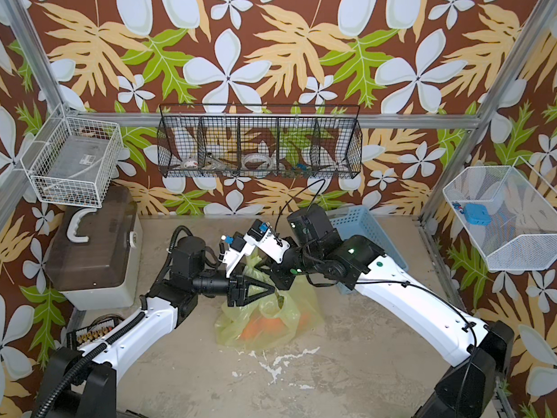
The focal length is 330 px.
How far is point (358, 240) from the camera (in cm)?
56.3
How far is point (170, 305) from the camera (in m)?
0.598
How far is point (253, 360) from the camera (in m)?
0.896
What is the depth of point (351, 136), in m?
0.964
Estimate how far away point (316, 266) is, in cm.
56.7
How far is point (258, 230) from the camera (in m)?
0.640
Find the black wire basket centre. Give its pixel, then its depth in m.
(240, 141), 0.987 m
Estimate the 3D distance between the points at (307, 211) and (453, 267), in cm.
79.4
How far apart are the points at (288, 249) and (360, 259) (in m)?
0.172
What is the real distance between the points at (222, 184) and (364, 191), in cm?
50.7
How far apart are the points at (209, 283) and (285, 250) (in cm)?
17.3
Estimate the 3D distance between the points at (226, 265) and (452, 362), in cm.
43.3
